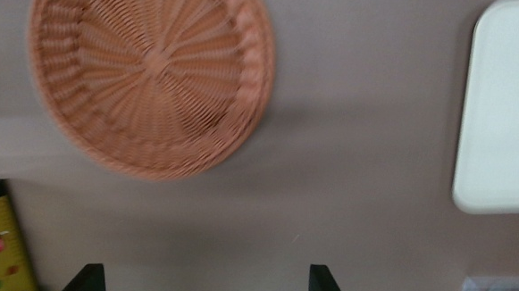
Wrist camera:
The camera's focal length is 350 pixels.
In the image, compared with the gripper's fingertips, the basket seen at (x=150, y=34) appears higher.
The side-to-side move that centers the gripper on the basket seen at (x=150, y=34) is 9 centimeters left.
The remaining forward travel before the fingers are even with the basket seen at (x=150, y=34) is 30 centimeters.
